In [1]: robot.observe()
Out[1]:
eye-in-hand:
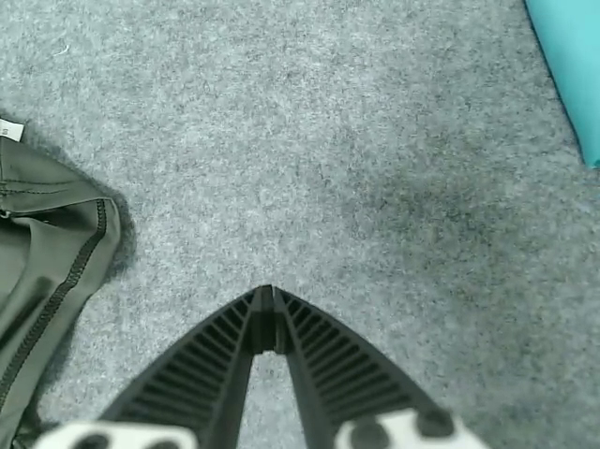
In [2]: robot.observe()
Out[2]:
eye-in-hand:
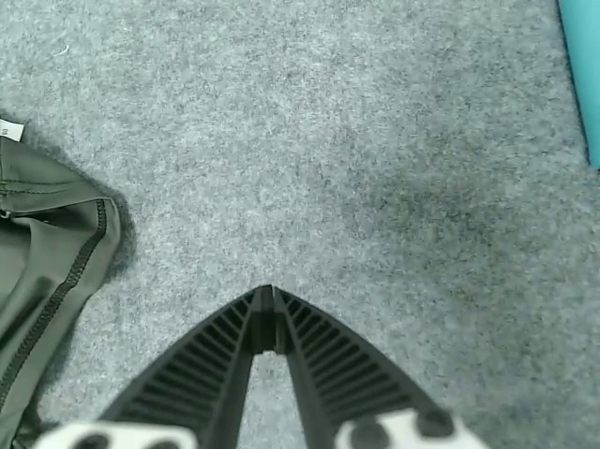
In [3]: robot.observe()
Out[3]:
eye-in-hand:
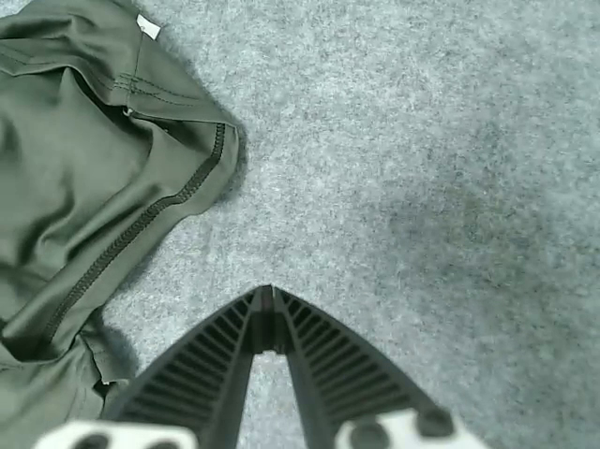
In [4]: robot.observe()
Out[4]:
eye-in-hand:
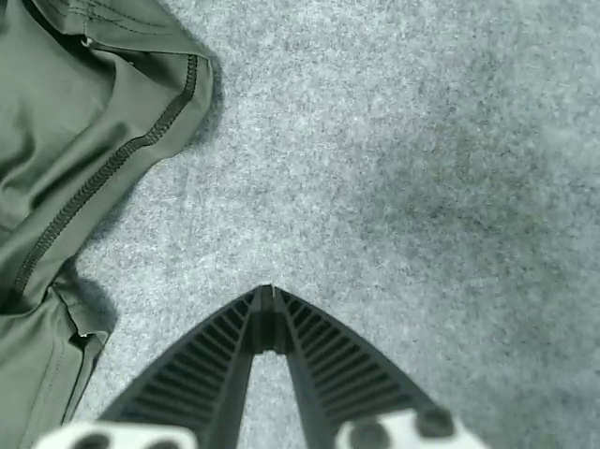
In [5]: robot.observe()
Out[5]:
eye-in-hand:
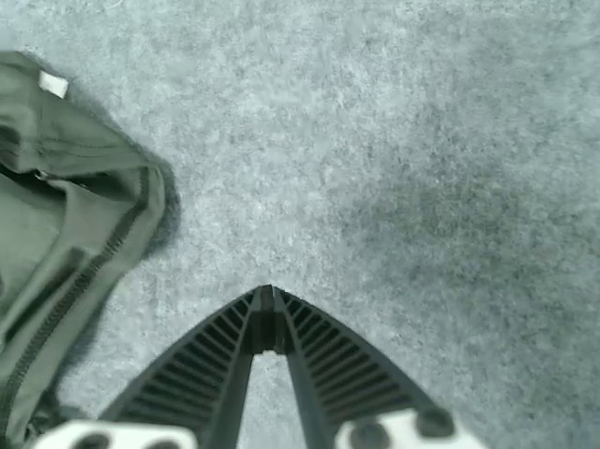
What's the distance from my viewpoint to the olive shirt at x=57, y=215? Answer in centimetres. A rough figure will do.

21 centimeters

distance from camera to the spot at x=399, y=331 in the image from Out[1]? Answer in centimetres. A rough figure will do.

23 centimeters

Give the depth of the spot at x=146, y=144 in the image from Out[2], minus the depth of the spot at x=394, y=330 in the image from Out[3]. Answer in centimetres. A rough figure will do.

4 centimeters

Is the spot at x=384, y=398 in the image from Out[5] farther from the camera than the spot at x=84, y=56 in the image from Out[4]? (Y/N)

N

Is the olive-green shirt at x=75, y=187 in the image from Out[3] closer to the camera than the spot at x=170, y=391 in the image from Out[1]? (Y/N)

N

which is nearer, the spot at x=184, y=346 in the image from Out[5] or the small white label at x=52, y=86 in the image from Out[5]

the spot at x=184, y=346 in the image from Out[5]

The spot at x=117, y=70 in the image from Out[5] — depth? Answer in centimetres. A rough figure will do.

25 centimeters

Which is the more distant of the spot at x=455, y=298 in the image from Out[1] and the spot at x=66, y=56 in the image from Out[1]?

the spot at x=66, y=56 in the image from Out[1]

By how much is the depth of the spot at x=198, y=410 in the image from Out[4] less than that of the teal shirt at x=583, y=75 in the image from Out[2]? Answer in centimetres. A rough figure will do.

14 centimeters

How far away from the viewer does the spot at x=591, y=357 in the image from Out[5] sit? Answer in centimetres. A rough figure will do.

19 centimeters

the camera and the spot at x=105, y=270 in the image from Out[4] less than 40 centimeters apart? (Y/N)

Y

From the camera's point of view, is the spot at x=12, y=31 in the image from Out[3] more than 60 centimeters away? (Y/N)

N

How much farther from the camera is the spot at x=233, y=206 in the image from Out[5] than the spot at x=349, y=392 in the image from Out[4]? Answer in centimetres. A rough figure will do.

14 centimeters

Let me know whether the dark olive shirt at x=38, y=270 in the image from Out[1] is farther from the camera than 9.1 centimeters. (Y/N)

Y

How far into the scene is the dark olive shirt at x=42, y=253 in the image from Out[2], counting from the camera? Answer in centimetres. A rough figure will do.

22 centimeters

